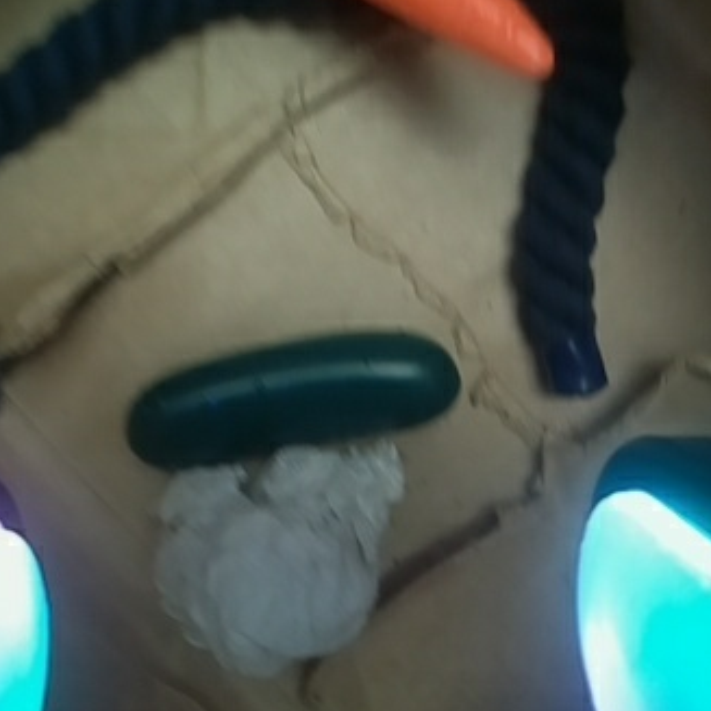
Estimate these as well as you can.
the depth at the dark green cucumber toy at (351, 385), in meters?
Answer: 0.15 m
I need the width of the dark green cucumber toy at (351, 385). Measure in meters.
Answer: 0.02 m
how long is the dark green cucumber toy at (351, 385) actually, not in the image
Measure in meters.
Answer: 0.07 m
